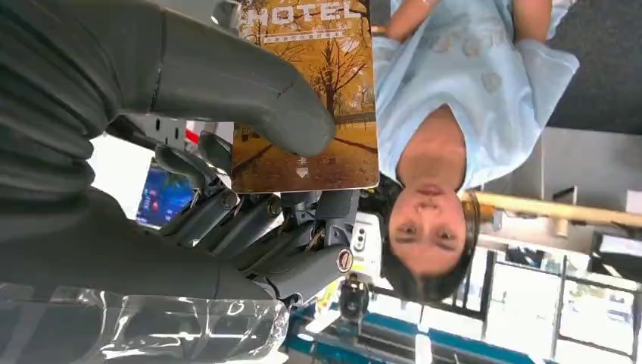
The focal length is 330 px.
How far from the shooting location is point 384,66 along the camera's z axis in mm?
759

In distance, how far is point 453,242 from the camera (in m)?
0.60

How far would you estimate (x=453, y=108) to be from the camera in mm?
693

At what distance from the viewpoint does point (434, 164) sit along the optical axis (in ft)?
2.30

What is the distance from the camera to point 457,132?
687mm

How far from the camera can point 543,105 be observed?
67.1cm

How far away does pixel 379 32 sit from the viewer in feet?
2.56

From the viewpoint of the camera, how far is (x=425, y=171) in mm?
705

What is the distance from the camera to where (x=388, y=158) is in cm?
75.7
